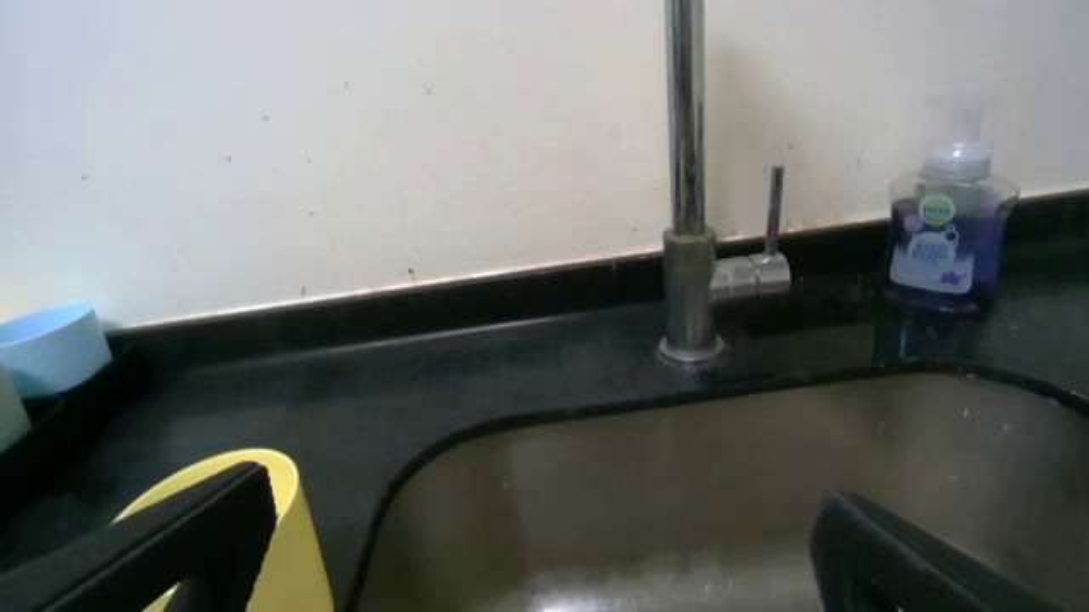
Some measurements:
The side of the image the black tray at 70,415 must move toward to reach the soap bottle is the right.
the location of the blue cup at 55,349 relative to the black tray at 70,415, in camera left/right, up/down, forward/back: 19 mm left, 50 mm up and 9 mm forward
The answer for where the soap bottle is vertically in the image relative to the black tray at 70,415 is up.
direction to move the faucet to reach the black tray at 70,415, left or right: left
